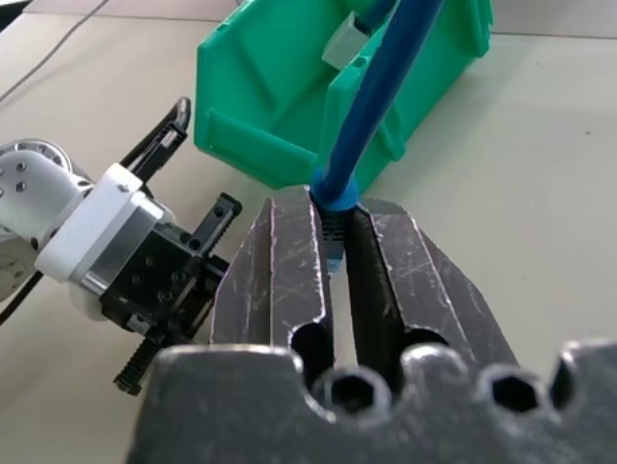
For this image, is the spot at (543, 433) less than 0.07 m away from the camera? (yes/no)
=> Yes
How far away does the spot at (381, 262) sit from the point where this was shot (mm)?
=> I'd say 74 mm.
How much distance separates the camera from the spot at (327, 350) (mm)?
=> It's about 66 mm away.
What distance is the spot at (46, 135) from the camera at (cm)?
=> Approximately 47.3 cm.
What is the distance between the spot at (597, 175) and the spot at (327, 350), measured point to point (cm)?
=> Just about 21.6 cm.
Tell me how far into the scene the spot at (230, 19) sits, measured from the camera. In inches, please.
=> Roughly 12.1 in from the viewpoint.
